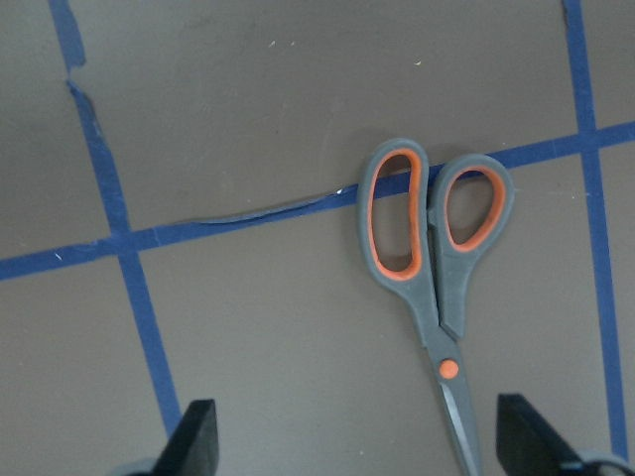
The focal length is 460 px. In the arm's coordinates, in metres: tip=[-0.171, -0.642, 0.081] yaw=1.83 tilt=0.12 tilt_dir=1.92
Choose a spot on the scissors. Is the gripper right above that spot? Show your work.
Scissors: at (435, 297)
Where the gripper would land: (326, 337)
Error right in the image ≈ 0.057 m
Error up in the image ≈ 0.019 m
Image right, in the arm's axes = (cos(yaw), sin(yaw)) = (cos(1.83), sin(1.83)) = (-0.256, 0.967)
Image up, in the arm's axes = (-sin(yaw), cos(yaw)) = (-0.967, -0.256)
Move = error right * image right + error up * image up = 0.057 * (-0.256, 0.967) + 0.019 * (-0.967, -0.256) = (-0.033, 0.050) m
Target = tip + move = (-0.171, -0.642) + (-0.033, 0.050) = (-0.204, -0.592) m
Distance to move = sqrt((-0.033)^2 + 0.050^2) = 0.060 m
Lined up (within 0.02 m)? 0.060 >= 0.02, so no
